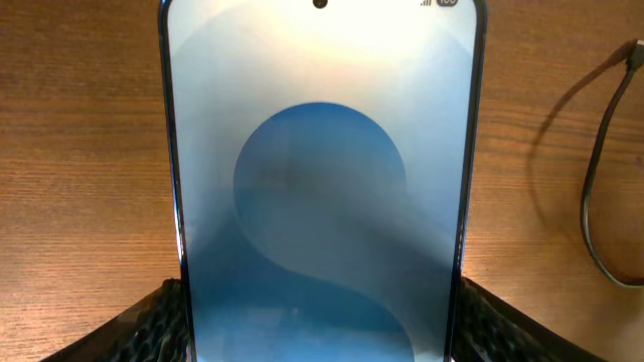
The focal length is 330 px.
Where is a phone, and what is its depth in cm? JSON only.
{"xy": [323, 88], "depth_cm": 7.6}
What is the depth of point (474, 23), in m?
0.07
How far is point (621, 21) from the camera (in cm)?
25.5
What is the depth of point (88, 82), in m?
0.19
